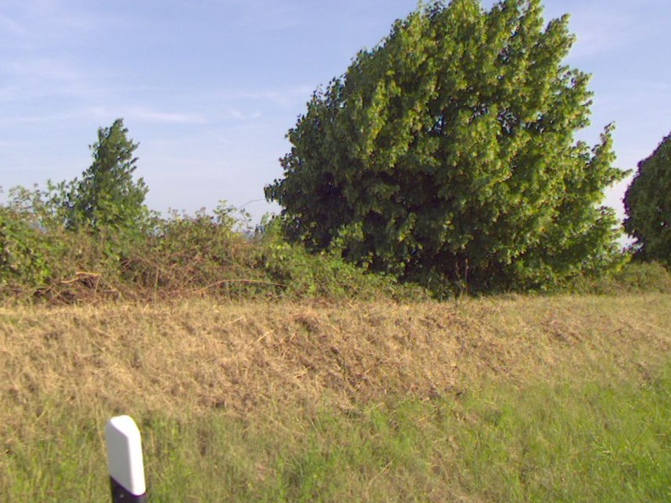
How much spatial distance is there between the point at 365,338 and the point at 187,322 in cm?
165

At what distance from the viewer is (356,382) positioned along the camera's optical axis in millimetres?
5803

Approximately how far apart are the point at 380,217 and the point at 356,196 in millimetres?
581

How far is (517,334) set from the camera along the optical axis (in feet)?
27.1

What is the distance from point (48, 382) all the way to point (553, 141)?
10.5 metres

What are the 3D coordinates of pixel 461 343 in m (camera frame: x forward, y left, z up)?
(7.37, -1.04, -0.76)

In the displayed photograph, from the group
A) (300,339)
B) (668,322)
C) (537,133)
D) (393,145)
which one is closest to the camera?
(300,339)

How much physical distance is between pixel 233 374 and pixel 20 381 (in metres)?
1.46

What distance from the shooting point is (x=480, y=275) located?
13.7 meters

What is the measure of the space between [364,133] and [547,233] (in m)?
3.18

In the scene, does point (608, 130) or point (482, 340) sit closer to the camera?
point (482, 340)

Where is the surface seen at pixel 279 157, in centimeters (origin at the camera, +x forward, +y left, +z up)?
(1423, 99, 154)

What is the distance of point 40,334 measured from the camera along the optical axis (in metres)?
4.47

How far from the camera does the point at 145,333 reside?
4984mm

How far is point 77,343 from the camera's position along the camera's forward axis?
180 inches

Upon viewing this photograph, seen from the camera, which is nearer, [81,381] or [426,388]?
[81,381]

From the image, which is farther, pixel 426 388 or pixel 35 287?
pixel 35 287

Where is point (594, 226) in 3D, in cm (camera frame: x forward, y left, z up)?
(1549, -442, 40)

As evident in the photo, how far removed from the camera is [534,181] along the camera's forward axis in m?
12.7

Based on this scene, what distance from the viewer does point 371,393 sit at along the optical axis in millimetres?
5749

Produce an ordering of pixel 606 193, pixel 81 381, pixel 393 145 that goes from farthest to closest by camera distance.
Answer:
pixel 606 193 > pixel 393 145 > pixel 81 381

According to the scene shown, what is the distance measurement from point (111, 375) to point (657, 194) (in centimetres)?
2503

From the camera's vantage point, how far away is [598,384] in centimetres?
788
